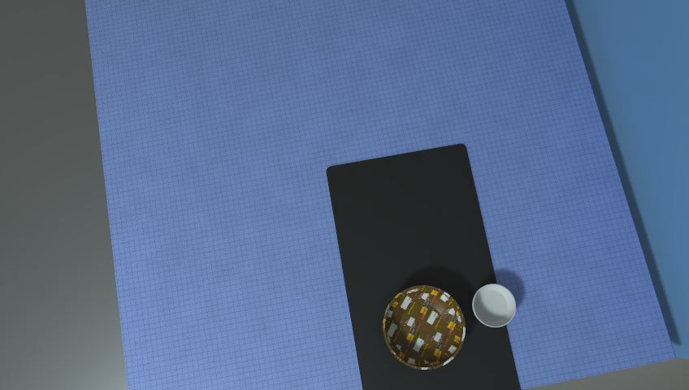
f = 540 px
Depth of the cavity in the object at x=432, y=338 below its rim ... 0.037 meters
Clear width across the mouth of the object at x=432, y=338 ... 0.151 meters
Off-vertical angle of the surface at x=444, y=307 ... 50 deg
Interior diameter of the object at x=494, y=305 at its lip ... 0.081 meters
